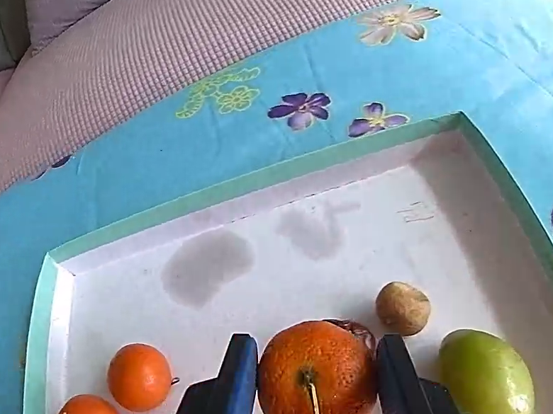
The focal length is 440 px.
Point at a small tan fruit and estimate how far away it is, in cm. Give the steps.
Pixel: (403, 306)
Opposite edges: (378, 294), (427, 321)
Size in pixels = √((427 − 378)² + (321 − 294)²) = 56 px
Actual size ≈ 2.6 cm
Distance from the camera = focal length × actual size / size in pixels = 440 × 2.6 / 56 = 20.4 cm
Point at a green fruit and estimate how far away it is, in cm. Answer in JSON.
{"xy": [485, 376], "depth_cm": 15.3}
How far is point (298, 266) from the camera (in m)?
0.243
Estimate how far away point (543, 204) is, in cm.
22.3
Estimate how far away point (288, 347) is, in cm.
11.3
